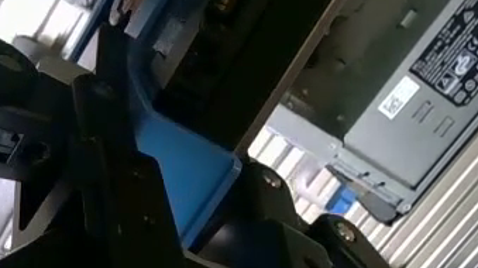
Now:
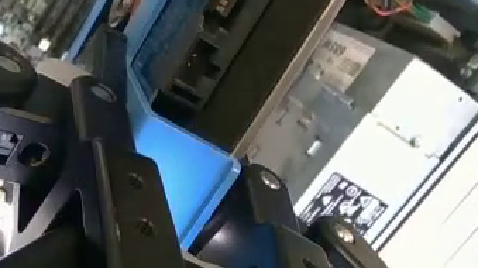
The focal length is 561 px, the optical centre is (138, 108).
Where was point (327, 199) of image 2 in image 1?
[469, 15]
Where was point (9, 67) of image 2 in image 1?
on the gripper
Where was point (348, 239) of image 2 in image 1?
on the gripper
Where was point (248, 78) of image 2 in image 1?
moved
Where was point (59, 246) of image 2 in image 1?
on the gripper
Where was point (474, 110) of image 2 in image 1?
out of view
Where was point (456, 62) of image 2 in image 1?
out of view
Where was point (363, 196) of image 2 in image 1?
out of view
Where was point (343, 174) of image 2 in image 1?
out of view
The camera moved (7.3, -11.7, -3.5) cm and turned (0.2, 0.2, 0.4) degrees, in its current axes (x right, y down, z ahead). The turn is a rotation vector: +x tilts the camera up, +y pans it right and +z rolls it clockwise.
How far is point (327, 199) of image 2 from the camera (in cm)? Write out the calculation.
Same point in image 1: (469, 15)
Lens distortion: small
Without the rotation = (469, 15) rotated by (-0.2, -0.2, -0.4) degrees = (466, 15)
Shift in y = 15 - 199 = -184 px
Pixels from centre = 15 - 108 = -93 px
Depth = (focal length · move down - pixels from centre · move ahead) / shift = (561 · (-11.7) - (-93) · (-3.5)) / (-184) = (-6563.7 - 325.5) / (-184) = -6889.2 / (-184) = 37.4 cm
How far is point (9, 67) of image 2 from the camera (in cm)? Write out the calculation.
Same point in image 1: it moves with the camera, so can't triangulate
Depth ≈ 10.9 cm
